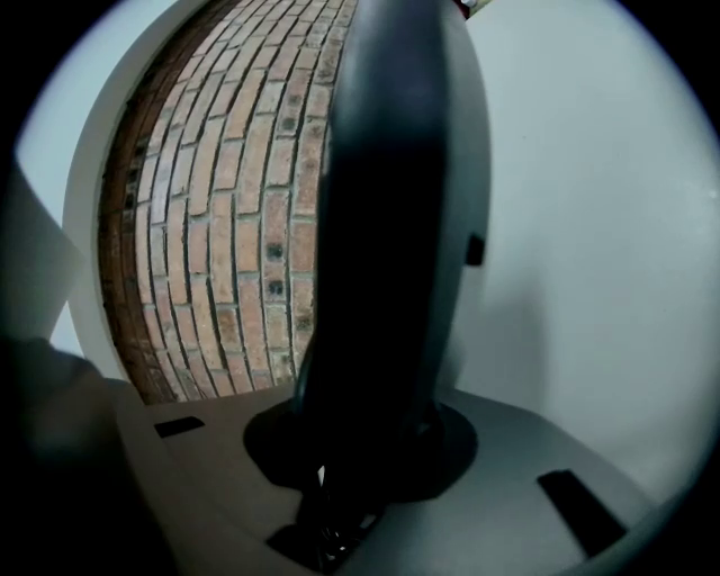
Depth to the spot at <279, 250>, please. (in inches) Answer in a sentence.
Answer:
Looking through the camera, the spot at <279, 250> is about 15.5 in away.
please estimate depth for the spot at <263, 150>
(in inches) Answer in a sentence.
Answer:
The distance from the camera to the spot at <263, 150> is 13.0 in.
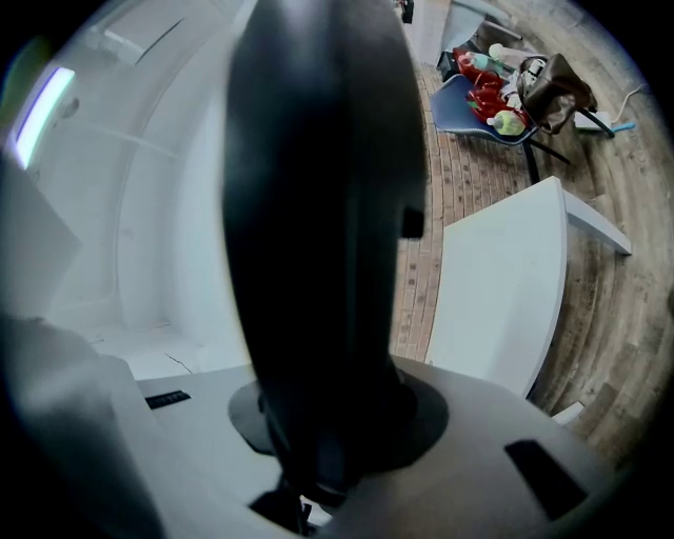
Depth to the spot at <477, 265>, please. (in inches) Answer in a sentence.
Answer:
Looking through the camera, the spot at <477, 265> is about 20.5 in away.
please estimate depth for the spot at <403, 255>
(in inches) Answer in a sentence.
Answer:
The distance from the camera to the spot at <403, 255> is 37.8 in.
